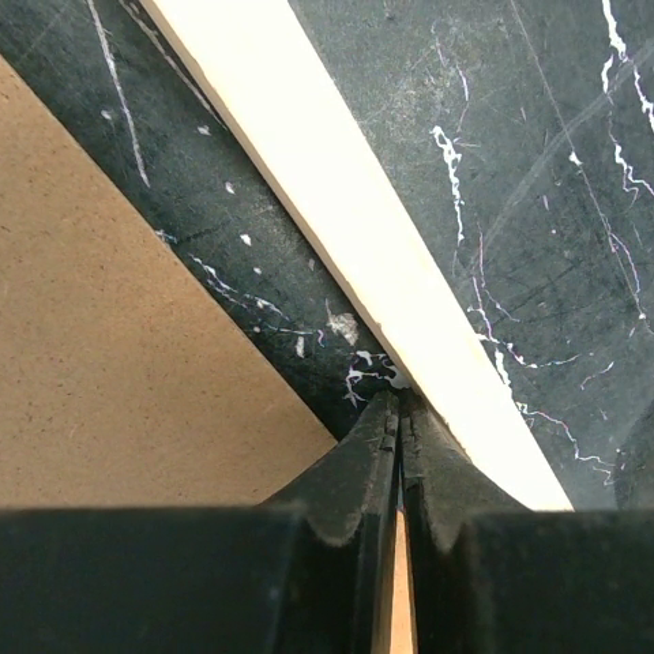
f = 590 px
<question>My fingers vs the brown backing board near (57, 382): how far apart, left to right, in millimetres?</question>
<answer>Around 62 millimetres to the left.</answer>
